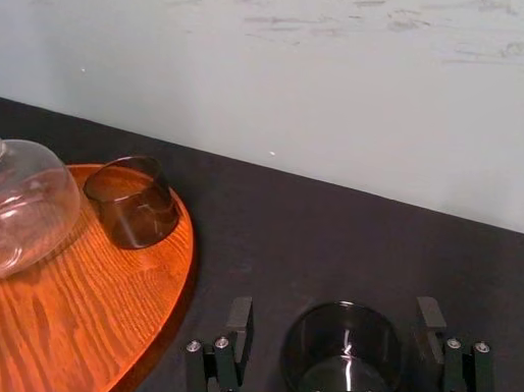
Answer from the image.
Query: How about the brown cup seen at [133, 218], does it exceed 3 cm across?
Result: yes
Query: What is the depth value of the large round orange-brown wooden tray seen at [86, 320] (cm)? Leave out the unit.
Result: 30.1
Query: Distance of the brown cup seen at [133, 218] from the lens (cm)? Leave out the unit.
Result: 33.9
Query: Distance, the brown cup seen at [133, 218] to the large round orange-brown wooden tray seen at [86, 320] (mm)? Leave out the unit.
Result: 86
